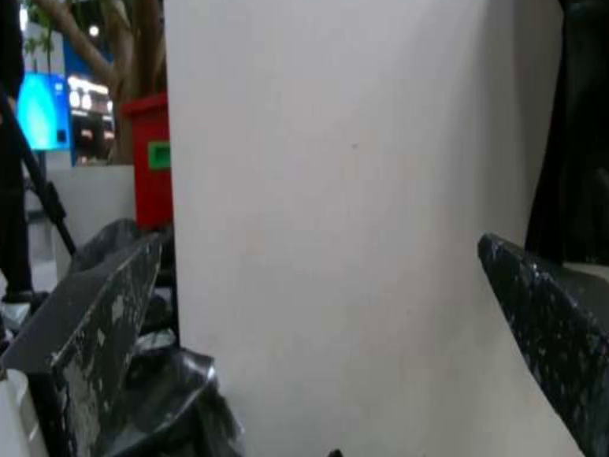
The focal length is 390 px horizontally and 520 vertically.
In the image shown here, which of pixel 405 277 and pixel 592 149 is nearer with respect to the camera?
pixel 592 149

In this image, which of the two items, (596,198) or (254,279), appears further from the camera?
(254,279)

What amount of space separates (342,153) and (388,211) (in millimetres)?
84

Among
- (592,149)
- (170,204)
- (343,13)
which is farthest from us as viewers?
(170,204)

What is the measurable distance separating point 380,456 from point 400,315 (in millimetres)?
157

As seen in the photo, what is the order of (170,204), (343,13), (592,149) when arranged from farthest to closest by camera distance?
(170,204) → (343,13) → (592,149)

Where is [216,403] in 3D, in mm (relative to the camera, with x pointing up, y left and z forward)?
(-161, 108, 466)

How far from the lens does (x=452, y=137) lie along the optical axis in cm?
48.8

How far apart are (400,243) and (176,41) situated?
38.2cm

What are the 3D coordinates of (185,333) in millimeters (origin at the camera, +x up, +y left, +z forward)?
(-123, 186, 591)

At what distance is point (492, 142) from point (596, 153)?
0.121m

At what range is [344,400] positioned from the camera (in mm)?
549

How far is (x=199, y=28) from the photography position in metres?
0.543

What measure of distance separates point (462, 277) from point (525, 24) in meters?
0.235

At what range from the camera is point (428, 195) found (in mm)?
500

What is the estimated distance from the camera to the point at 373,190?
514mm

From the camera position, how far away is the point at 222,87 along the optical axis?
0.544 m

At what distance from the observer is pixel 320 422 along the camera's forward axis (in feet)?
1.836

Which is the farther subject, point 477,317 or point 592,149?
point 477,317

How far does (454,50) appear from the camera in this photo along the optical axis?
1.570 ft

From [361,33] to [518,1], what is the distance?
0.179 m

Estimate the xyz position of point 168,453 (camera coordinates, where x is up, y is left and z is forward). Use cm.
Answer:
(-18.7, 15.1, 41.6)

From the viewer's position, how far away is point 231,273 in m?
0.567
